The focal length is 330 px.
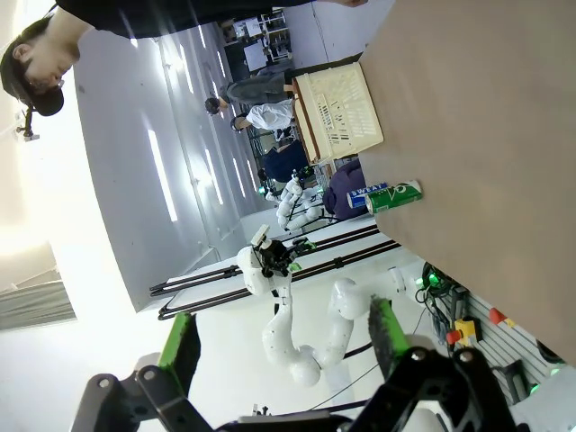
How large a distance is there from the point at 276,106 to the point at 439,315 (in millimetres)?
2684

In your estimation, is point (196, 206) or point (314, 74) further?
point (196, 206)

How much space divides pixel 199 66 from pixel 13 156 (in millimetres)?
3927

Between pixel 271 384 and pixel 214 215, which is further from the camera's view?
pixel 214 215

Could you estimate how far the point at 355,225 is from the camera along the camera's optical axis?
201.0cm

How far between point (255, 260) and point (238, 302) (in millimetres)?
974

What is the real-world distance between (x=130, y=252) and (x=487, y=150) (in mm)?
2682

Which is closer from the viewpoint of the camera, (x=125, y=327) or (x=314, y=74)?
(x=314, y=74)

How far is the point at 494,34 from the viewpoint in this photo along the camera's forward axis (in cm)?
30.1

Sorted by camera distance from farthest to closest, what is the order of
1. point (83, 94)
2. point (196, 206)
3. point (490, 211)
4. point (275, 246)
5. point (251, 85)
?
point (196, 206) > point (251, 85) > point (83, 94) > point (275, 246) > point (490, 211)

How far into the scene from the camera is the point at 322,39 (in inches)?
139.37

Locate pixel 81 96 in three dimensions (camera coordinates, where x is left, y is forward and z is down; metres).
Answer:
(1.763, 2.212, -1.067)

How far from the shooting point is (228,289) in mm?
1929

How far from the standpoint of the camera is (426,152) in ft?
2.125

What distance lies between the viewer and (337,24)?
109.45 inches

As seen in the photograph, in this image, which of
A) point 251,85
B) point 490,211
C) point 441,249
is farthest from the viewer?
point 251,85

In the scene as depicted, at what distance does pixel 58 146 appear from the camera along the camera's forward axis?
7.047 feet

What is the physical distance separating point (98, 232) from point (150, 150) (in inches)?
54.11

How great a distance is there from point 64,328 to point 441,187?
320.0cm

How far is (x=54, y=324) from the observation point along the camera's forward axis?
2.445 meters

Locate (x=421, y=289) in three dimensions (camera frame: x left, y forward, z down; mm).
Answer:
(-480, 1070, 243)

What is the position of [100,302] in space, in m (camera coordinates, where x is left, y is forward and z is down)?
(1.571, 2.331, 0.683)

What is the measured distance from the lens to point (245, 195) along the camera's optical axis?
632.8cm
